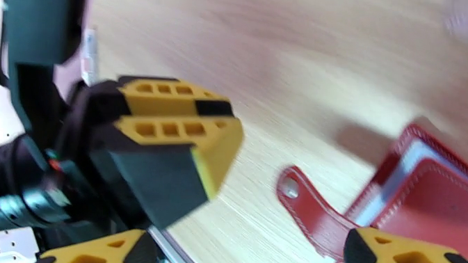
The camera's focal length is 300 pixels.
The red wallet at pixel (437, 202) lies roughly 99 mm from the fingertips.
